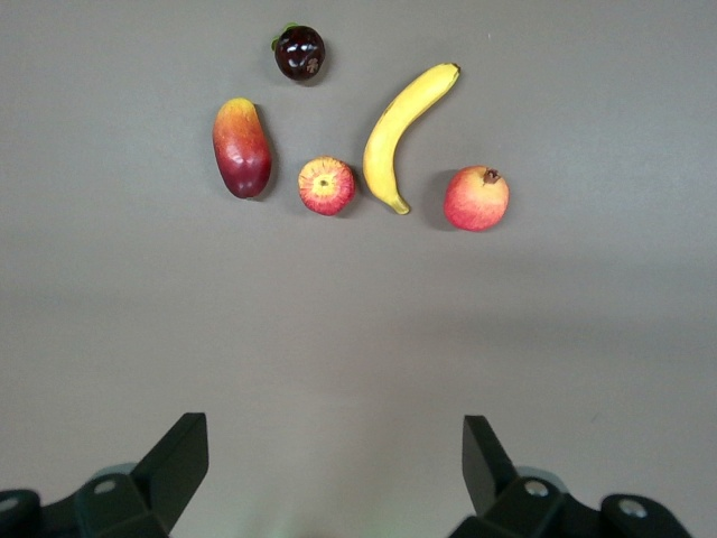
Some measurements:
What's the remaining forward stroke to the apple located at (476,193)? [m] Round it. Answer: 0.35 m
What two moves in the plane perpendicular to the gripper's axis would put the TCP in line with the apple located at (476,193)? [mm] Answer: 142 mm to the right, 125 mm up
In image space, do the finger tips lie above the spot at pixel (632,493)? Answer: yes
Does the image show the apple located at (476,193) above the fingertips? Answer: yes
